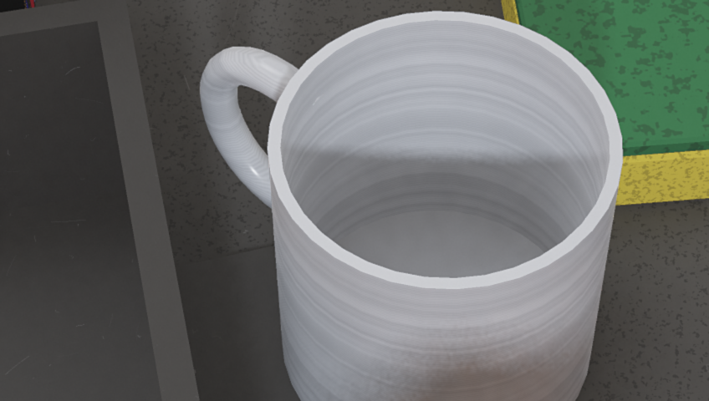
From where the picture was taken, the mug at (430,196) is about 53.8cm away.
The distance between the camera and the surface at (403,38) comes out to 48.3cm.
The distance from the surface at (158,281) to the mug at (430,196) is 11.6cm.
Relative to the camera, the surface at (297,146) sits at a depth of 48.1cm.
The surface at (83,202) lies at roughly 54.9cm from the camera.
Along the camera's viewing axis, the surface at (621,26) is 55.2cm out.
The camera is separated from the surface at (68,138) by 52.8cm.
